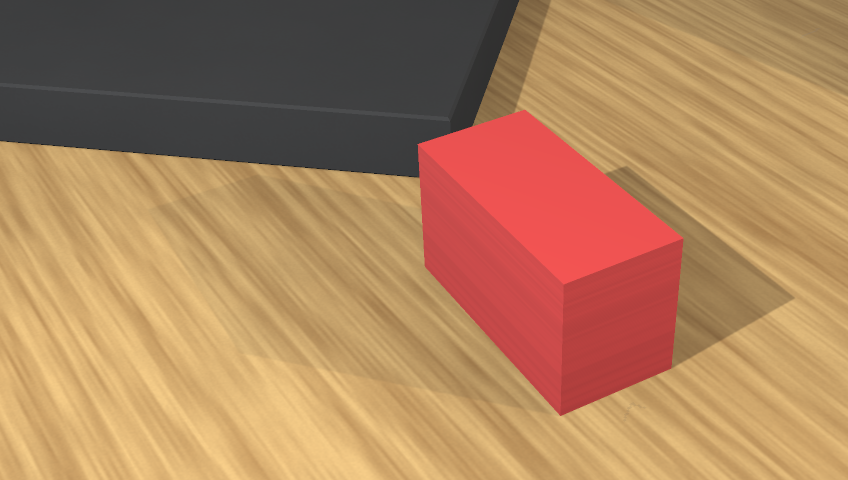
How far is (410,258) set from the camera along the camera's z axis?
0.326m

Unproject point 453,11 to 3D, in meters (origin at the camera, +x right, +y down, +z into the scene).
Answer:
(0.009, -0.071, 0.393)

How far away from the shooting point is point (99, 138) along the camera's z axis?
37.3 cm

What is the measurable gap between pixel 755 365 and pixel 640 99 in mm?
122

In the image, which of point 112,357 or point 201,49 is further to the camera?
point 201,49

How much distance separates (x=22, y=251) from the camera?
33.6 centimetres

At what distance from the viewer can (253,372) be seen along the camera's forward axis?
11.54 inches

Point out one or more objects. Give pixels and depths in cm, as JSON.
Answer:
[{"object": "block", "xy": [550, 258], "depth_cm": 26.2}]

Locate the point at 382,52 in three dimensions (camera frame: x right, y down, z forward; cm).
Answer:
(-1.2, -5.6, 37.4)

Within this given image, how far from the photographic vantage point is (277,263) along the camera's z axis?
1.072 feet

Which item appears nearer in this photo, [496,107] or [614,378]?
[614,378]

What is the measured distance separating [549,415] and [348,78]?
0.130 metres

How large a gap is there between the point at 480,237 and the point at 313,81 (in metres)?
0.099

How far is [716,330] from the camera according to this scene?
29.8cm

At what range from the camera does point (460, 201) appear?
0.289 meters

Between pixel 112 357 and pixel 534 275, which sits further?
pixel 112 357

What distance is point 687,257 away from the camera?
32.1 cm

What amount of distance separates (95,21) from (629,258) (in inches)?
8.44
